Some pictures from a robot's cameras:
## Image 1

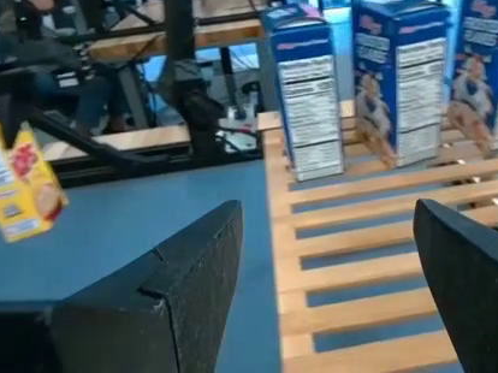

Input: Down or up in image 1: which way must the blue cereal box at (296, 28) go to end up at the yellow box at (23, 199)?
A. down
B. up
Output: A
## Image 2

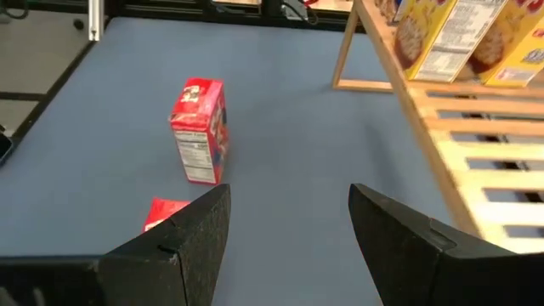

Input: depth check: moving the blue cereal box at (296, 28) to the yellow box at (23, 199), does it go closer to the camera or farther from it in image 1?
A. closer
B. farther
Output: B
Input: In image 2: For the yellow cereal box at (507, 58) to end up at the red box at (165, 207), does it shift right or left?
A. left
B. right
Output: A
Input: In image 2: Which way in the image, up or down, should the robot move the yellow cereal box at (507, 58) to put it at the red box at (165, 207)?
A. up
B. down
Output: B
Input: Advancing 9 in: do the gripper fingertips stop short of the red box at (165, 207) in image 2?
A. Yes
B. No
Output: B
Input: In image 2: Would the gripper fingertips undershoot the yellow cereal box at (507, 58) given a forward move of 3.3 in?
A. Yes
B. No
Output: A
